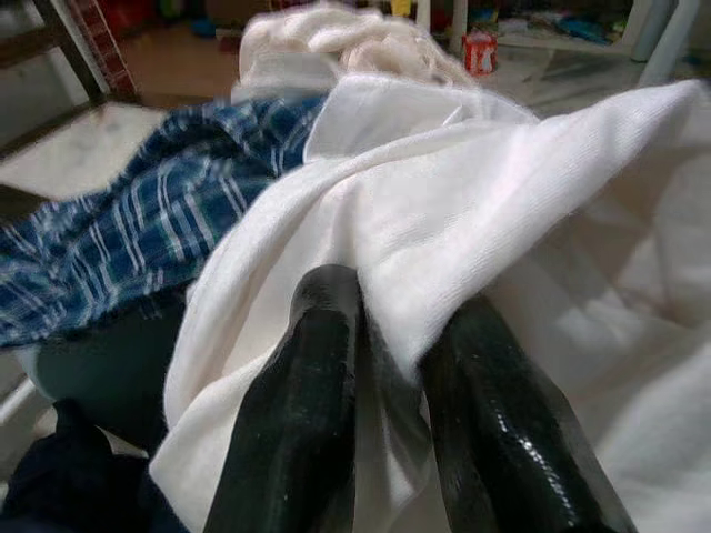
(1) How far from the spot at <598, 390> is the white garment located at <500, 189>? Measure in cm.
Solution: about 5.3 cm
(2) How far is the spot at <241, 150> from the spot at <633, 472>? Measure in cm.
Solution: about 18.4 cm
(3) Quick one: depth of the white garment located at <500, 189>? Measure in cm.
Solution: about 8.7 cm
